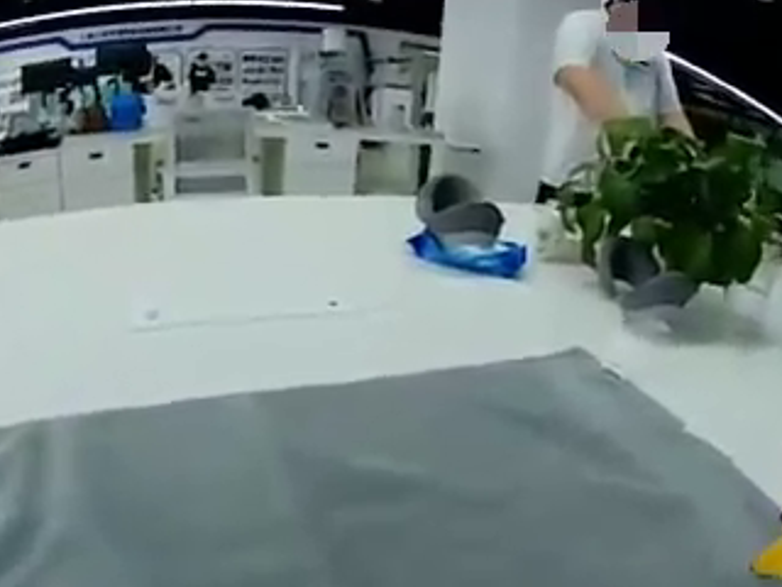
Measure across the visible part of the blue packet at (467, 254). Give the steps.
Physical size ≈ 17.9 cm
Opposite edges: (408, 246), (526, 262)
Apparent size = sqrt((526 - 408)^2 + (262 - 246)^2) = 119 px
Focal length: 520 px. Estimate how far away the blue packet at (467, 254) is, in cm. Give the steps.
Distance = focal length * physical size / apparent size = 520 * 17.9 / 119 = 78.2 cm
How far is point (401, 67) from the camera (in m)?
5.544
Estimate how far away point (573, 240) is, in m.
0.771
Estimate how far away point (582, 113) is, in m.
1.328
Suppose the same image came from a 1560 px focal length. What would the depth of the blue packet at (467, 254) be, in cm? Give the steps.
Distance = focal length * physical size / apparent size = 1560 * 17.9 / 119 = 234.7 cm
